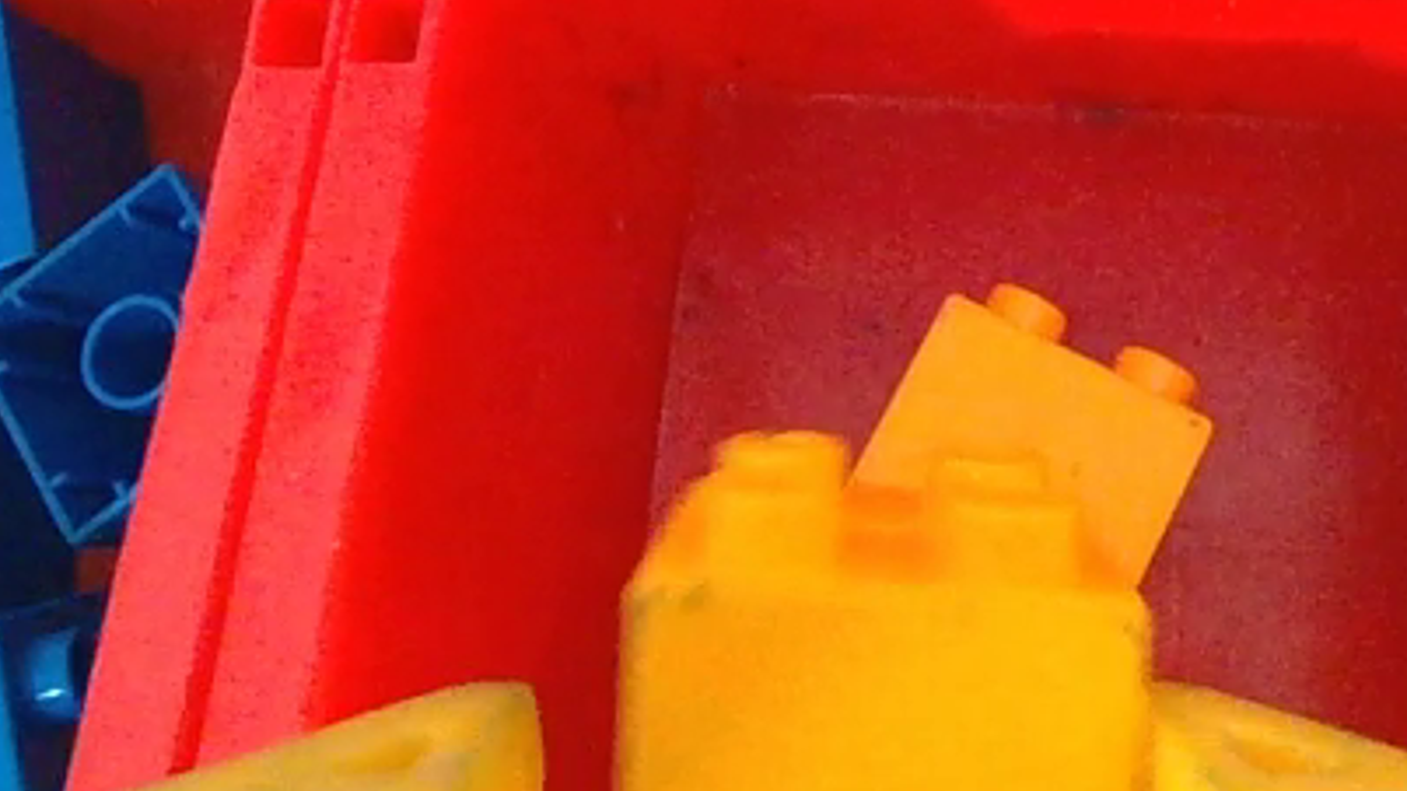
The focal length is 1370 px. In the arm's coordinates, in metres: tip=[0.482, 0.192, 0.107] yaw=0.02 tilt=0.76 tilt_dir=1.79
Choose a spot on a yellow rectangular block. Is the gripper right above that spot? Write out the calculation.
Yellow rectangular block: at (880, 775)
Spot straight below the gripper: (835, 751)
Offset right in the image ~ 0.005 m
Offset up in the image ~ 0.000 m
Image right, in the arm's axes = (cos(yaw), sin(yaw)) = (cos(0.02), sin(0.02)) = (1.000, 0.020)
Image up, in the arm's axes = (-sin(yaw), cos(yaw)) = (-0.020, 1.000)
Move = offset right * image right + offset up * image up = 0.005 * (1.000, 0.020) + 0.000 * (-0.020, 1.000) = (0.005, 0.000) m
New position = tip + move = (0.482, 0.192) + (0.005, 0.000) = (0.487, 0.192) m
Length of the move = sqrt(0.005**2 + 0.000**2) = 0.005 m
Lined up (within 0.02 m)? 0.005 < 0.02, so yes
